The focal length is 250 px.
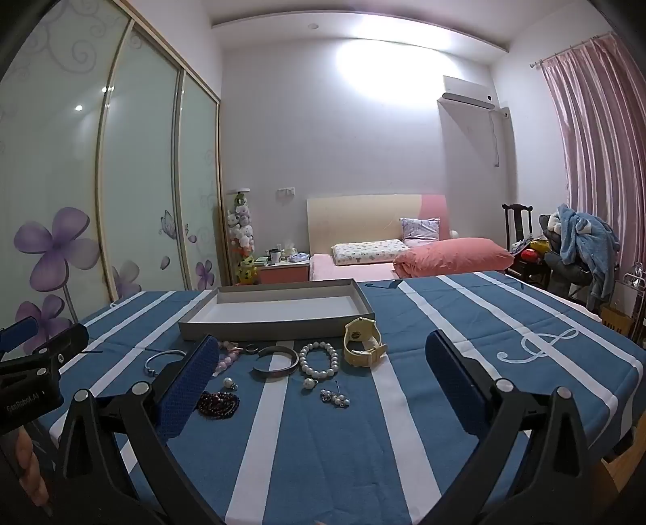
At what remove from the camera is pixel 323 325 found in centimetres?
36.8

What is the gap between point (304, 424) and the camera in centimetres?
20.6

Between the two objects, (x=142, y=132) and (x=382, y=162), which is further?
(x=382, y=162)

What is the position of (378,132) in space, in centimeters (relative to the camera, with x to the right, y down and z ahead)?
(57.3, -135.1, 230.5)

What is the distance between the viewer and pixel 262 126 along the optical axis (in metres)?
2.26

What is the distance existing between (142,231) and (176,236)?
1.312 ft

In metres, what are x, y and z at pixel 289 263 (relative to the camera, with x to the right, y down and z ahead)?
(-0.296, 0.011, 2.186)

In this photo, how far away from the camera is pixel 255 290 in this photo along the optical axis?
55.9 centimetres

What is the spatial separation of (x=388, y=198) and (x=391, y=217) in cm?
18.6

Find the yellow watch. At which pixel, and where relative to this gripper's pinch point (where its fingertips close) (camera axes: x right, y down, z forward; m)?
(362,343), offset (0.058, 0.082, 0.224)

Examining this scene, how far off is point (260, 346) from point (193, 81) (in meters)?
2.31

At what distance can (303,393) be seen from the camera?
252mm

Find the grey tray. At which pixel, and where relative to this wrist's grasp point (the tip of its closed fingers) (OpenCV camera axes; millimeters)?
(259, 329), offset (-99, 67, 236)

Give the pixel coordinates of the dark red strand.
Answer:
(218,402)

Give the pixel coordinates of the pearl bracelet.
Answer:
[319,359]

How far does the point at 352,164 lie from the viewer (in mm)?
2366

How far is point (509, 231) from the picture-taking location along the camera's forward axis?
218.6 cm

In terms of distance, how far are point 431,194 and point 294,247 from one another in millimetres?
1566

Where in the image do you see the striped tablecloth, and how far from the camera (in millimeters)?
(424, 323), 389 millimeters

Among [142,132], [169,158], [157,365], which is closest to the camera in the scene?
[157,365]

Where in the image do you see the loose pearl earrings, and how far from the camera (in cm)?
(334, 398), 23.7 cm

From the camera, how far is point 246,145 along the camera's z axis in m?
2.29

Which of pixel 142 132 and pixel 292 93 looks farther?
pixel 292 93
